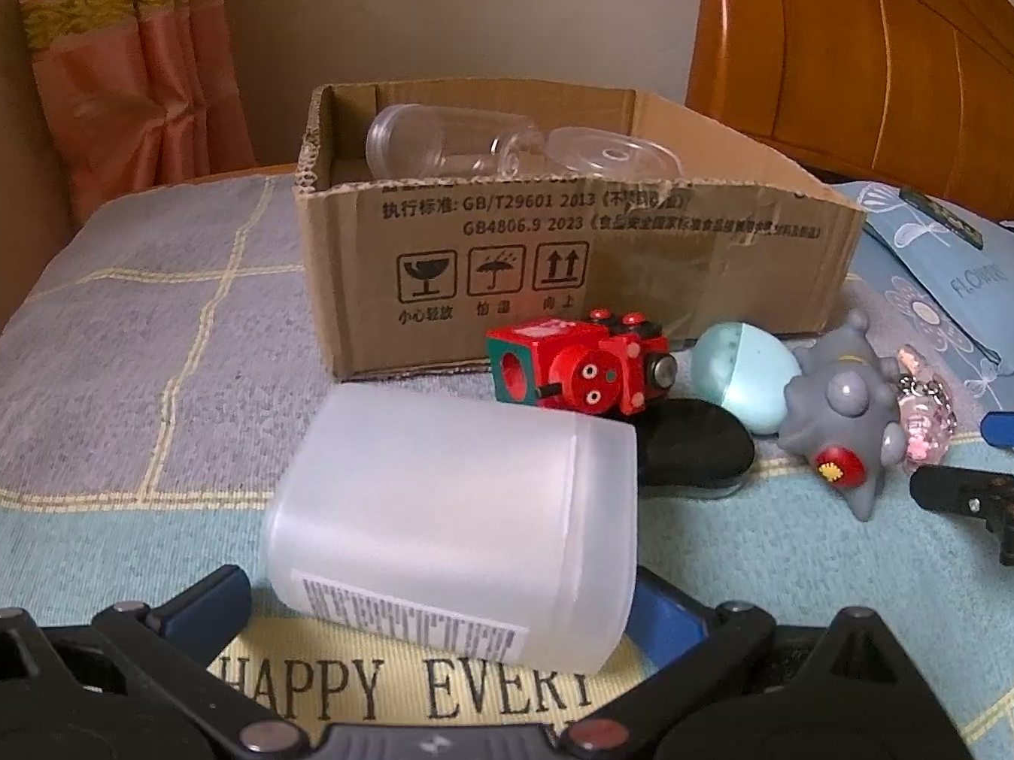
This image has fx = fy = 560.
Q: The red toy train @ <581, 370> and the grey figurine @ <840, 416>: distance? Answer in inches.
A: around 3.8 inches
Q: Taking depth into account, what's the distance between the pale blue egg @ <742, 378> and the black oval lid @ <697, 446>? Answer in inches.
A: around 1.6 inches
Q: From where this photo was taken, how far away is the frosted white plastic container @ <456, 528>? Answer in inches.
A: around 4.7 inches
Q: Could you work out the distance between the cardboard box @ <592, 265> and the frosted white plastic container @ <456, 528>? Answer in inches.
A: around 4.8 inches
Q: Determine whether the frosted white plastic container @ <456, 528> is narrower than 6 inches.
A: yes
